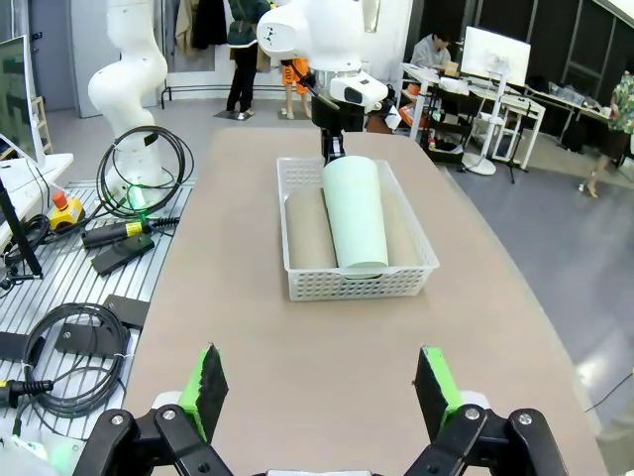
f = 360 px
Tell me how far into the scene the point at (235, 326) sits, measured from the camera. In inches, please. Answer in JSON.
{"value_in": 18.1}

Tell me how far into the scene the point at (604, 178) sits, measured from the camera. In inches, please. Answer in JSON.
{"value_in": 137.7}

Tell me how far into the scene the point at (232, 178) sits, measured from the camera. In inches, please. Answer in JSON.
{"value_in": 30.0}

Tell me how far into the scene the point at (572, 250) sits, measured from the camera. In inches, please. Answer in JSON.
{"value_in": 86.1}

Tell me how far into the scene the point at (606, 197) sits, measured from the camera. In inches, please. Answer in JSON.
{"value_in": 120.4}

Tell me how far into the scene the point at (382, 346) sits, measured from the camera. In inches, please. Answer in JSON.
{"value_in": 17.9}

